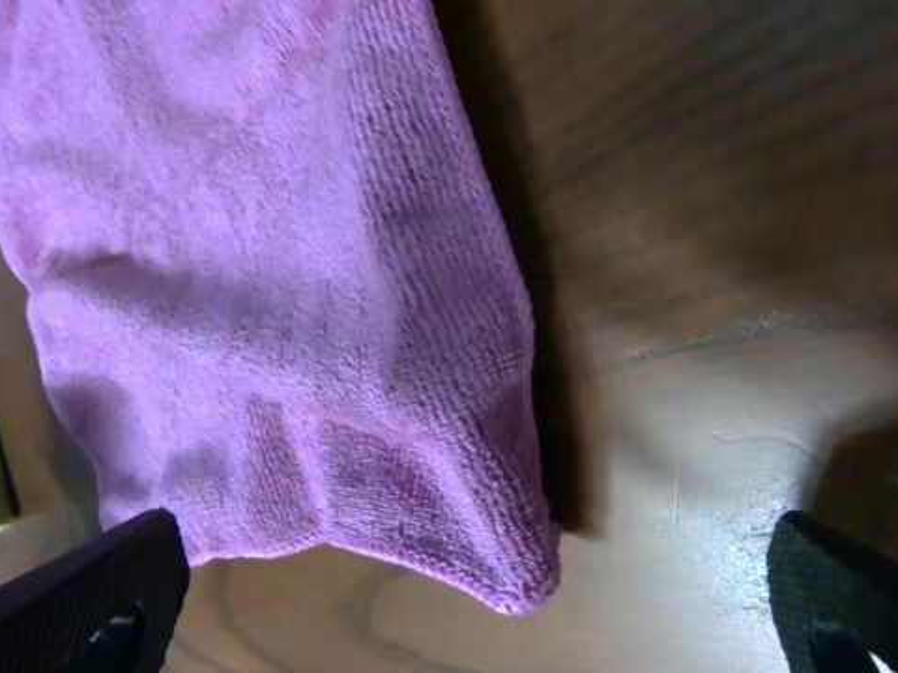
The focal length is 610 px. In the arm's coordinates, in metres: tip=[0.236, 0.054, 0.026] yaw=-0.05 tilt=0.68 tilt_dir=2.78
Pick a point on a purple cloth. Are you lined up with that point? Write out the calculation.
Purple cloth: at (242, 212)
Where the gripper would land if it went straight down: (586, 467)
Error right in the image ≈ -0.115 m
Error up in the image ≈ 0.049 m
Image right, in the arm's axes = (cos(yaw), sin(yaw)) = (cos(-0.05), sin(-0.05)) = (0.999, -0.050)
Image up, in the arm's axes = (-sin(yaw), cos(yaw)) = (0.050, 0.999)
Move = error right × image right + error up × image up = -0.115 × (0.999, -0.050) + 0.049 × (0.050, 0.999) = (-0.112, 0.055) m
Target = tip + move = (0.236, 0.054) + (-0.112, 0.055) = (0.124, 0.109) m
Length of the move = √((-0.112)² + 0.055²) = 0.125 m
Lined up (within 0.02 m)? 0.125 ≥ 0.02, so no
